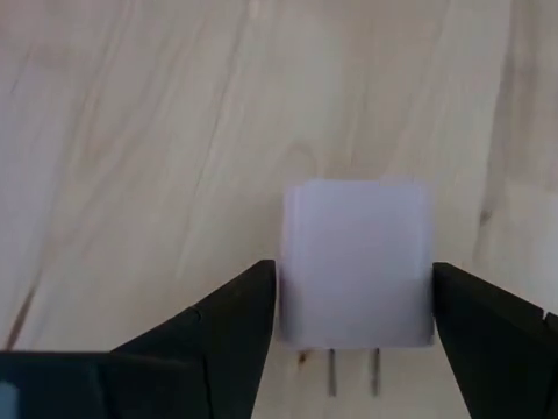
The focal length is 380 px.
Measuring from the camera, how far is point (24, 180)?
5.02 inches

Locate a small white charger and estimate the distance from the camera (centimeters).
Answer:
(356, 262), 8.9 centimeters

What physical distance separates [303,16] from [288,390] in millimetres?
128

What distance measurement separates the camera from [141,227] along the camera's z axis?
0.409 ft

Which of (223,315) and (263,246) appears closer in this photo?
(223,315)

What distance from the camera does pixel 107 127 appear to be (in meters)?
0.130

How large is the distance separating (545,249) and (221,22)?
5.46 inches

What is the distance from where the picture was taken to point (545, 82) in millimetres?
132

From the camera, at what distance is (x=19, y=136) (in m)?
0.130

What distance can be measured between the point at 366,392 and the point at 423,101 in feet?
0.328

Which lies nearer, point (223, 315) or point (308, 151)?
point (223, 315)

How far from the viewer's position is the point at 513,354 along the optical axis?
63 mm

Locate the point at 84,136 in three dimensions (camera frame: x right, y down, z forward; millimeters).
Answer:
(-64, -24, 130)

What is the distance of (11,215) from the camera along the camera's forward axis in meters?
0.126

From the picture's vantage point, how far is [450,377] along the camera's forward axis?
0.379ft

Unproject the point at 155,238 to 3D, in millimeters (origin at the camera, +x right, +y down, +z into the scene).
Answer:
(-39, 9, 124)

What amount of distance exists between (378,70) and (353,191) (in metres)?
0.063

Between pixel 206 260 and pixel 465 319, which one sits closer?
pixel 465 319
